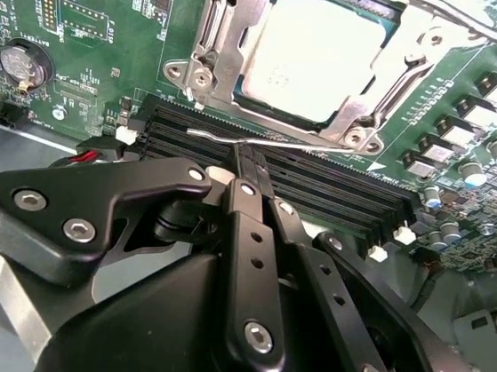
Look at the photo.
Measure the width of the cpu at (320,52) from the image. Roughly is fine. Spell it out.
Four centimetres.

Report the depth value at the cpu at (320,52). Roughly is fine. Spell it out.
Twelve centimetres.

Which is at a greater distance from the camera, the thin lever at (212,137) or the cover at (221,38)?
The thin lever.

